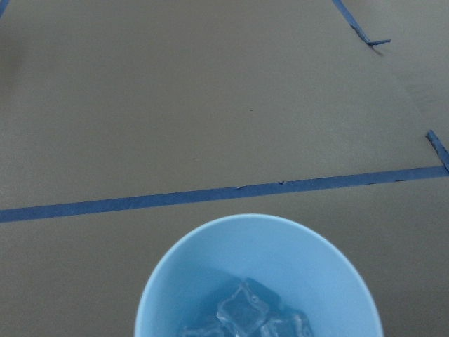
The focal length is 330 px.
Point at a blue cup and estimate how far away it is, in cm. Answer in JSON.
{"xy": [273, 250], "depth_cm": 16.3}
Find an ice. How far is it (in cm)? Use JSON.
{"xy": [242, 312], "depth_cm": 17.3}
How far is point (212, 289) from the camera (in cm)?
17.2
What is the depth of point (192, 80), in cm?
30.4
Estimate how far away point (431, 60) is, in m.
0.33
